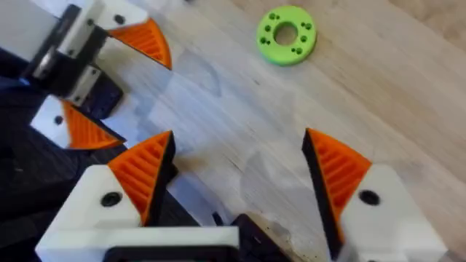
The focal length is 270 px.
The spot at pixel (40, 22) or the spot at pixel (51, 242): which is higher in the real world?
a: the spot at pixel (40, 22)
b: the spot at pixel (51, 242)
b
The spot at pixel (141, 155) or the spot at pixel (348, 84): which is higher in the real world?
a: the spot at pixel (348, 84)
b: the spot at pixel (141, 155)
b
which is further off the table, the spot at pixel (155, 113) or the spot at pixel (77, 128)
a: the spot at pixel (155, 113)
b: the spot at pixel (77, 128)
b
